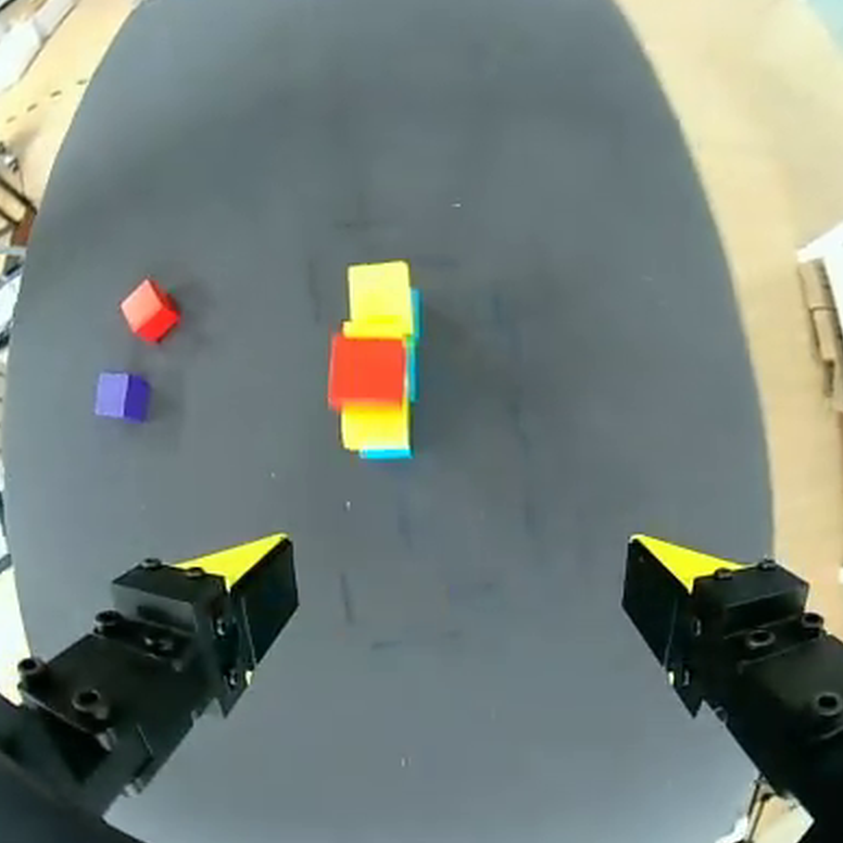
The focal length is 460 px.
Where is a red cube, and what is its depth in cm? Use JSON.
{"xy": [363, 366], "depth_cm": 18.8}
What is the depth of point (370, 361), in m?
0.19
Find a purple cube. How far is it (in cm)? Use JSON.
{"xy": [122, 396], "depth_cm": 25.0}
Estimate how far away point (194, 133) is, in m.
0.33
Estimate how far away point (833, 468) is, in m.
1.15
